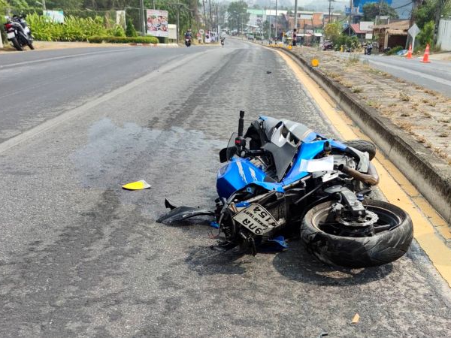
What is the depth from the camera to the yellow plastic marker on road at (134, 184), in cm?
461.7
